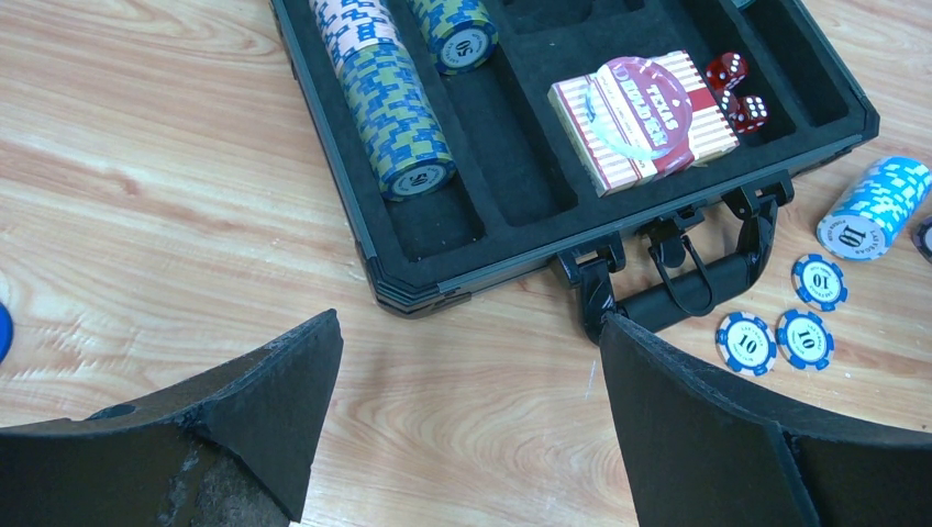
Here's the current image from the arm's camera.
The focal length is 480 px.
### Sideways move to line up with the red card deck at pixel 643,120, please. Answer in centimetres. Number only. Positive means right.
8.9

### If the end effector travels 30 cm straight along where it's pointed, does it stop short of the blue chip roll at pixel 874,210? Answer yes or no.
No

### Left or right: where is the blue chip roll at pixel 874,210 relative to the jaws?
right

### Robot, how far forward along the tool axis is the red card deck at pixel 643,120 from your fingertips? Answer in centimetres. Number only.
13.5

